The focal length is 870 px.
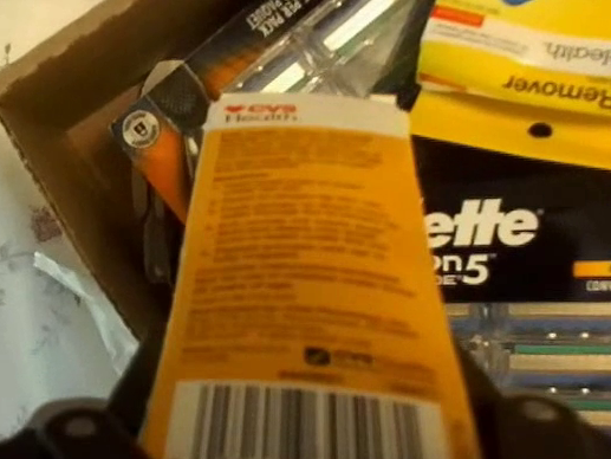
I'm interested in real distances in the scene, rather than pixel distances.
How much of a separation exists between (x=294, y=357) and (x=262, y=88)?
0.639ft

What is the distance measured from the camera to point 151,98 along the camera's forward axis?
1.048 ft

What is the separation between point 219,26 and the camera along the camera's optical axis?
33.3cm

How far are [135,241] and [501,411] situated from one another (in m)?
0.220

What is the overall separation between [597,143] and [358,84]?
8.0cm

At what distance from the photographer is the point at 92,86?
0.322m

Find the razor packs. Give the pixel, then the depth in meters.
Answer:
[602, 219], 0.290 meters

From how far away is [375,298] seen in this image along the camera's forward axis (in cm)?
14.7

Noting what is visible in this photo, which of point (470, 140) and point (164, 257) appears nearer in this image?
point (470, 140)

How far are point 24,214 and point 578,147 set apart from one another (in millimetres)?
227

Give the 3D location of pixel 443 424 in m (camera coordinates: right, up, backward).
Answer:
(0.019, -0.028, -0.129)

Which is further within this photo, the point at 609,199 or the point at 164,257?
the point at 164,257

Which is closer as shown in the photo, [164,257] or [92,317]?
[164,257]

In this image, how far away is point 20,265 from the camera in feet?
1.227

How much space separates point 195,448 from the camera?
120 mm

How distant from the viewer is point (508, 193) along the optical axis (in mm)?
292

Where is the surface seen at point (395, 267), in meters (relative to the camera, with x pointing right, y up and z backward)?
(0.015, -0.007, -0.154)

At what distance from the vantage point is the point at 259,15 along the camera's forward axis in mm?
319
